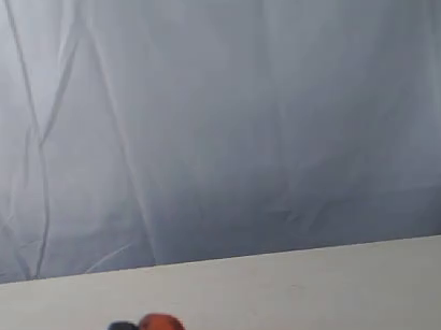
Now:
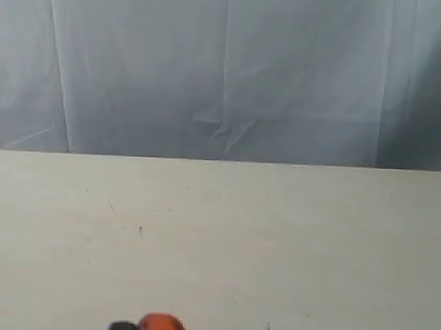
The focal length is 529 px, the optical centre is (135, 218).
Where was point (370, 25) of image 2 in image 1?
[417, 104]
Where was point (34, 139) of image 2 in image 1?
[122, 253]
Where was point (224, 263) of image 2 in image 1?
out of view
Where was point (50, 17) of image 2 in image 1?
[120, 151]
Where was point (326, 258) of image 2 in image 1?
out of view
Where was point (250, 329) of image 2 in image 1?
out of view
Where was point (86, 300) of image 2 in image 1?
out of view
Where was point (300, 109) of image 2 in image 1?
[366, 187]
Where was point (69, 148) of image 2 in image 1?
[154, 257]
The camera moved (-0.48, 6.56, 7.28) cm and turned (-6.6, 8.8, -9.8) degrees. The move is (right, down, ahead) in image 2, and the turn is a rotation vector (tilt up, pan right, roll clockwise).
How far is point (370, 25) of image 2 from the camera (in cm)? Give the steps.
Match in image 1: (417, 104)
Lens distortion: small
With the camera's turn undone = (417, 104) rotated by (6.6, -8.8, 9.8) degrees = (345, 90)
Parallax in y = 90 − 25 = 65 px
Pixels from centre = 90 − 218 = -128 px
Depth = (focal length × move down − pixels from centre × move ahead) / parallax = (529 × 6.56 − (-128) × 7.28) / 65 = (3470.24 − (-931.84)) / 65 = 4402.08 / 65 = 67.7 cm
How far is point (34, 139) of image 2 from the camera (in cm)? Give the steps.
Match in image 1: (122, 253)
Lens distortion: small
With the camera's turn undone = (122, 253) rotated by (6.6, -8.8, 9.8) degrees = (39, 182)
Parallax in y = 182 − 139 = 43 px
Pixels from centre = 182 − 218 = -36 px
Depth = (focal length × move down − pixels from centre × move ahead) / parallax = (529 × 6.56 − (-36) × 7.28) / 43 = (3470.24 − (-262.08)) / 43 = 3732.32 / 43 = 86.8 cm
